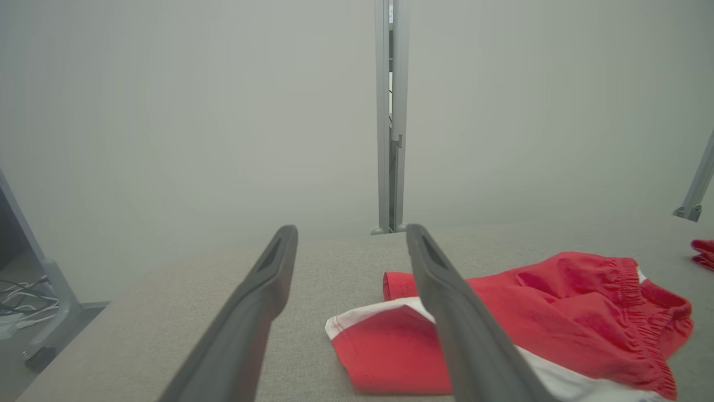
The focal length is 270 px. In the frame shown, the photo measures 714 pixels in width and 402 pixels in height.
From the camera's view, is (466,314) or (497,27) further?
(497,27)

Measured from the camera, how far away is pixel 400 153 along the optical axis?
0.753 m

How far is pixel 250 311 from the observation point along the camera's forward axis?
0.067 m

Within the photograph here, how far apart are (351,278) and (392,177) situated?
448 mm

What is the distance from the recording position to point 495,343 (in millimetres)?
59

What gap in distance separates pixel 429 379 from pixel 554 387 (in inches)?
3.67

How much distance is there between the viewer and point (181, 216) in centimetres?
75.2

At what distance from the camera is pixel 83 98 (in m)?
0.617

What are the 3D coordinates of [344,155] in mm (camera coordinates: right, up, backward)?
(-32, 105, -731)

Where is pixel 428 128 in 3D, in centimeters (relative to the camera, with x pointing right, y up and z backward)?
(19.1, 17.7, -73.3)

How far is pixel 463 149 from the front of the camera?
0.760m

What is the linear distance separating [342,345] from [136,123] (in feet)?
2.361

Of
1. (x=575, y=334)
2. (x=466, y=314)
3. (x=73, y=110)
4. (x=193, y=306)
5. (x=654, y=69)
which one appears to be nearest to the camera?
(x=466, y=314)

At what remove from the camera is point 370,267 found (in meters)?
0.402

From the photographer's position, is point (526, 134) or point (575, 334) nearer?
point (575, 334)

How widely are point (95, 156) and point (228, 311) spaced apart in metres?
0.878

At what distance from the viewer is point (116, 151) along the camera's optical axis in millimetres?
669

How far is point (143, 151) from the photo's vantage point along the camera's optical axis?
0.677m

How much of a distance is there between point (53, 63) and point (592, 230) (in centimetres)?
117.1

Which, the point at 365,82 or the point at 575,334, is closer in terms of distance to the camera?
the point at 575,334

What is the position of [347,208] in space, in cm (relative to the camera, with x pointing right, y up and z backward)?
(-2.5, -3.8, -79.0)

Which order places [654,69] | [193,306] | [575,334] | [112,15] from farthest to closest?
[654,69] > [112,15] > [193,306] > [575,334]

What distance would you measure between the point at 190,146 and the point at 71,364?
517 millimetres
